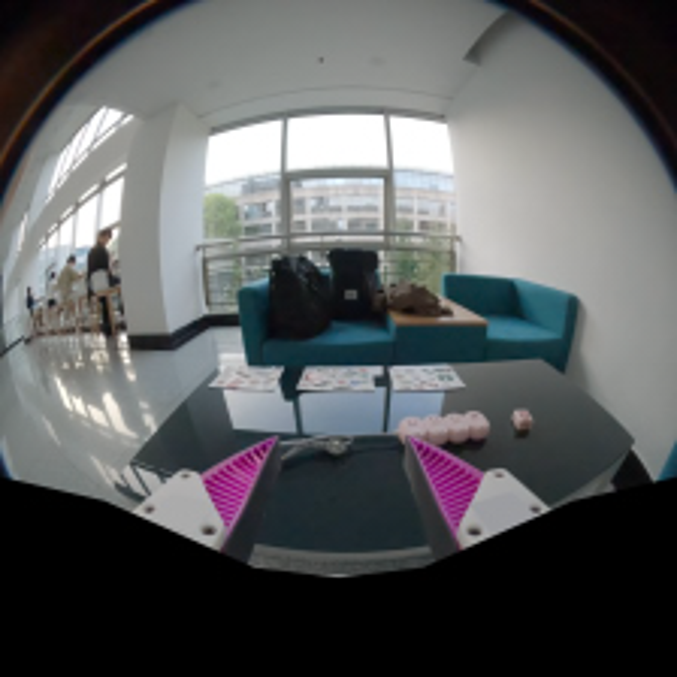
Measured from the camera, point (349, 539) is twenty-eight centimetres away.
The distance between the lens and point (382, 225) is three hundred seven centimetres.
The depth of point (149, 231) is two hundred thirteen centimetres.
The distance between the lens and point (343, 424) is fifty-five centimetres.
